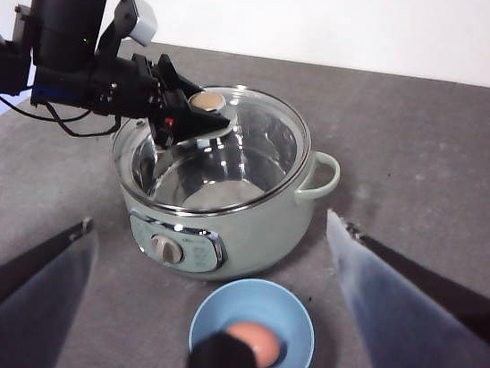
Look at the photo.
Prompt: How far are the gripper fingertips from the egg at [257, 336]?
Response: About 12.4 inches.

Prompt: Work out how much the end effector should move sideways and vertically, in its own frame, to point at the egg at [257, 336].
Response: 1.7 inches right, 9.7 inches down.

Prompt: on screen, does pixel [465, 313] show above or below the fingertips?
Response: Below.

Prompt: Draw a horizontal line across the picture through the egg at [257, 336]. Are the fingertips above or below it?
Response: Above.

